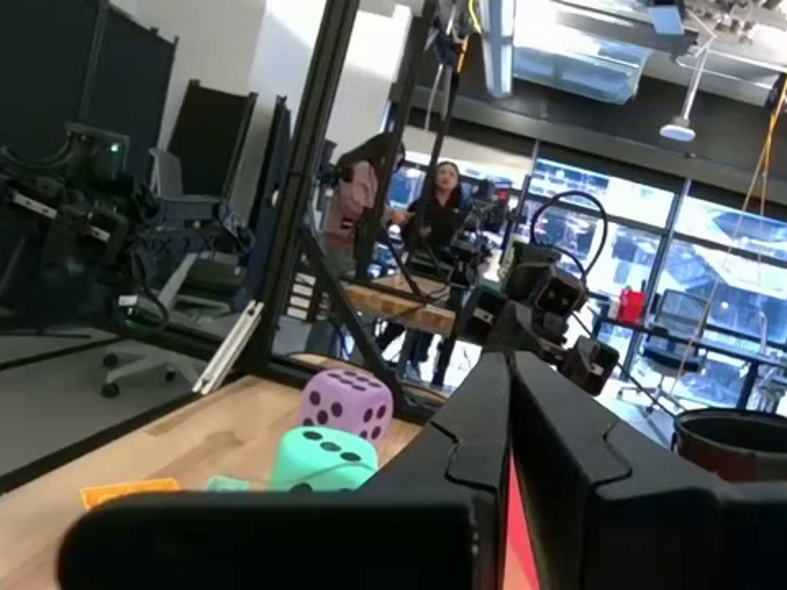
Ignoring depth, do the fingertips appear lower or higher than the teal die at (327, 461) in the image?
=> Higher.
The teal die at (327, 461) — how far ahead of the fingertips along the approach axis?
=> About 9.7 in.
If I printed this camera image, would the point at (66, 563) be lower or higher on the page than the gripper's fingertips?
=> Lower.
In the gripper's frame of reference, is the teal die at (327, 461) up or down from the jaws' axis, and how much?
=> 8.4 in down.
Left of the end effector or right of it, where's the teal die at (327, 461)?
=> Left.
